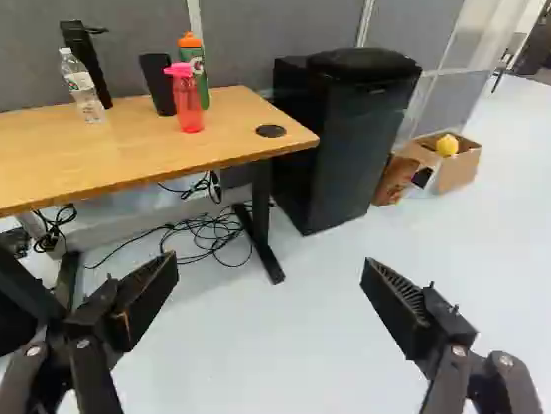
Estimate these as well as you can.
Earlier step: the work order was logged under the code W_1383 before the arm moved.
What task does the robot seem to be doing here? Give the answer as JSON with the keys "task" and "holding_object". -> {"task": "unclear, possibly approaching the desk to pick up a bottle", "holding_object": false}
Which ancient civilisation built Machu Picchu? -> The Inca
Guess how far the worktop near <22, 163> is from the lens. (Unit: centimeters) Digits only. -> 54.1
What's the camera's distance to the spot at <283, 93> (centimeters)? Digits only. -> 115.2
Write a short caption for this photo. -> Robot gripper facing a desk with bottles
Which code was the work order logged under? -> W_1383
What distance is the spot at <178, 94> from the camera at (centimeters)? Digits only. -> 63.5
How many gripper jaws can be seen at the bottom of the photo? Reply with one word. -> Two
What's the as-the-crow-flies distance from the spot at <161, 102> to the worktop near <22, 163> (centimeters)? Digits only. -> 40.0
